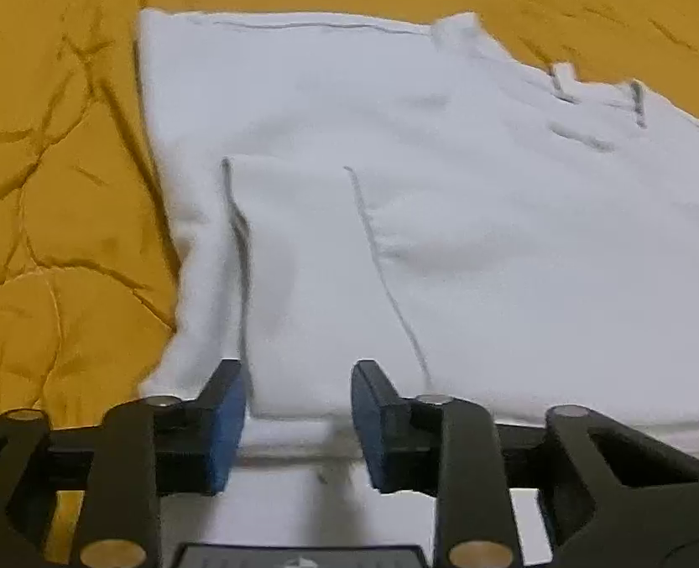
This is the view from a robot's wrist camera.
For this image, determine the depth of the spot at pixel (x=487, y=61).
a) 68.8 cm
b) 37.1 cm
b) 37.1 cm
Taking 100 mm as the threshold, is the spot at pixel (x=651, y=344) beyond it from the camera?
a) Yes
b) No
a) Yes
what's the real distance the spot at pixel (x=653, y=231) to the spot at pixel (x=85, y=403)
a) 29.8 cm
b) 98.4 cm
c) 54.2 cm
a) 29.8 cm
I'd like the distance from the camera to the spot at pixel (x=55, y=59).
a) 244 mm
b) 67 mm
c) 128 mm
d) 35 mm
a) 244 mm
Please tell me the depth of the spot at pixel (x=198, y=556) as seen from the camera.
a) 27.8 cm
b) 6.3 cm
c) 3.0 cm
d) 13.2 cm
b) 6.3 cm
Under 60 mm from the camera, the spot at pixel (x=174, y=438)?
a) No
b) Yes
a) No
